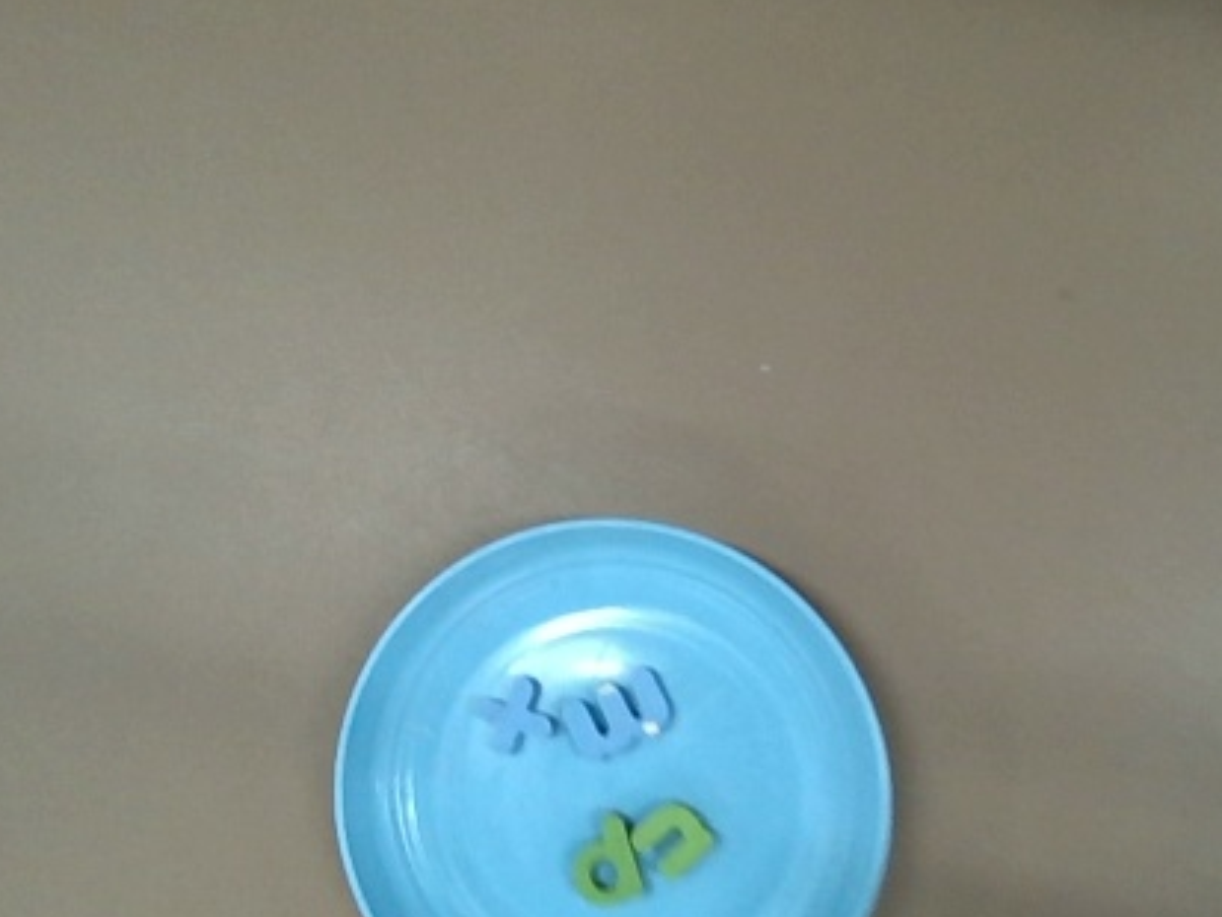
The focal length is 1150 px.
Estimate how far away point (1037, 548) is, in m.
0.41
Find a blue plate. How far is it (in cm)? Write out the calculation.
Position in the image: (613, 782)
Opposite edges: (338, 800), (889, 800)
Size in the image = 889 - 338 = 551 px
Real size ≈ 19.8 cm
Distance = focal length × real size / size in the image = 1150 × 19.8 / 551 = 41.3 cm
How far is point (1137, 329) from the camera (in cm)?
40.8
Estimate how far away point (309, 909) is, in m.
0.45
